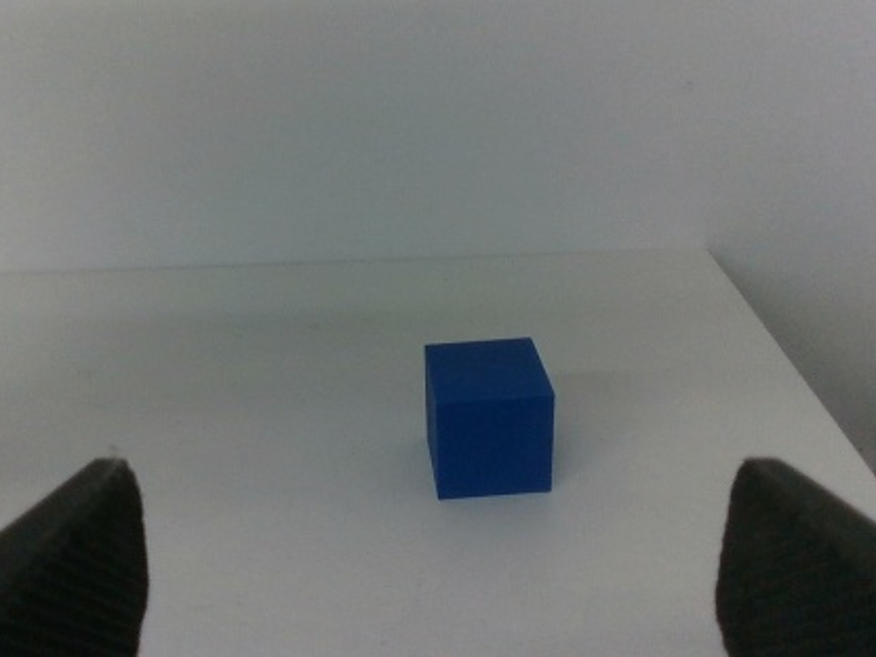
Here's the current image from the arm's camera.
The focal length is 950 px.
Query: will need to grip the blue cube, how wide is it
Roughly is fine. Write numbers in words.
Result: two inches
Query: Tell me how far into the scene the blue cube sits, measured from the camera. Roughly is fine. Write numbers in words.
Result: sixteen inches
